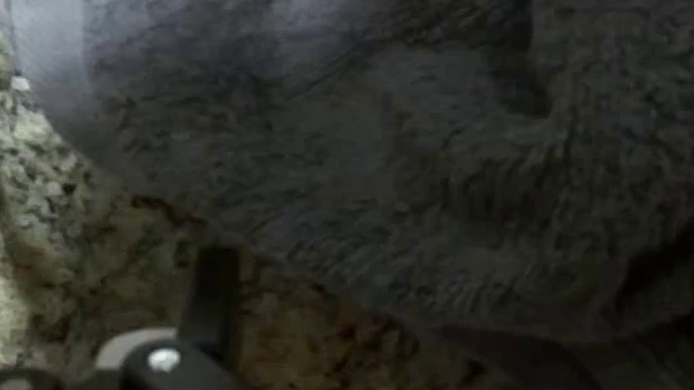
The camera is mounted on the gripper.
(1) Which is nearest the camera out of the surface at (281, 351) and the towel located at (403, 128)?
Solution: towel located at (403, 128)
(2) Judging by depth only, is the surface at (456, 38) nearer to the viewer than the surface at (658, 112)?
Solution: no
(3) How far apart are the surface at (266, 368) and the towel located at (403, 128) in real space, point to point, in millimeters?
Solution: 151
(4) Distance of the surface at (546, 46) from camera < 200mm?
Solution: yes
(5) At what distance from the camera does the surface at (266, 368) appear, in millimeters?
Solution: 291
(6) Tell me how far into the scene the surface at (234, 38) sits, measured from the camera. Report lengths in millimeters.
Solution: 184
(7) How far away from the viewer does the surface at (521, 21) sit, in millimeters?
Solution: 174
